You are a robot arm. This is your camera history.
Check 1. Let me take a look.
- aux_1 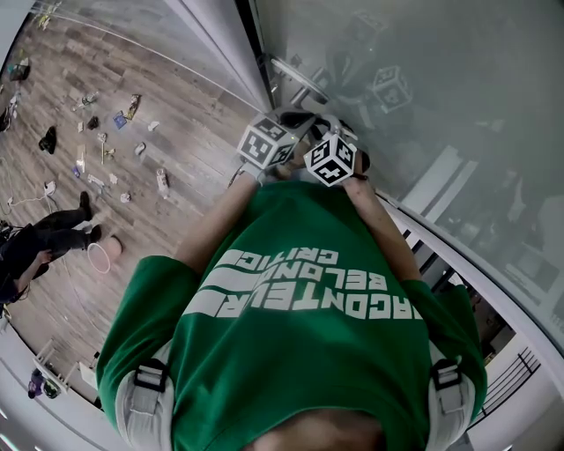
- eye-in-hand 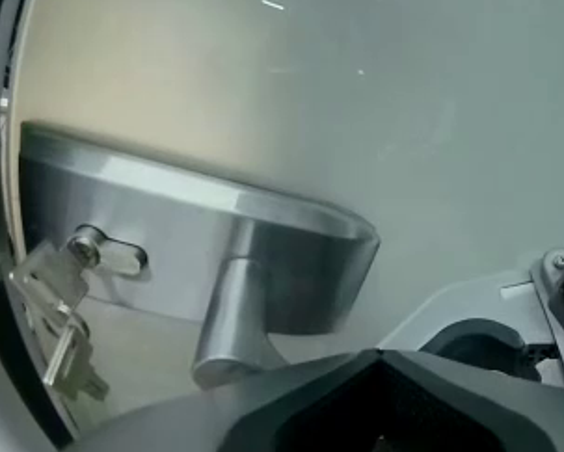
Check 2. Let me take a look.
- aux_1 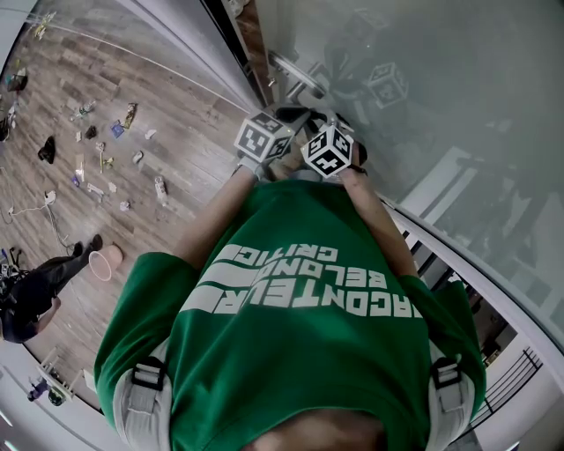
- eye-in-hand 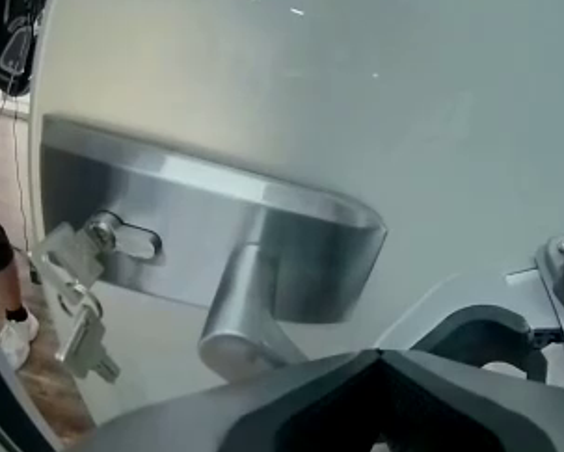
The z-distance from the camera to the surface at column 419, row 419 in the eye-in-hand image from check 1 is 0.069 meters.
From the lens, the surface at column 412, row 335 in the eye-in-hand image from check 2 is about 0.109 meters away.
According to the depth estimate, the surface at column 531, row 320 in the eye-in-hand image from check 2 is 0.080 meters from the camera.
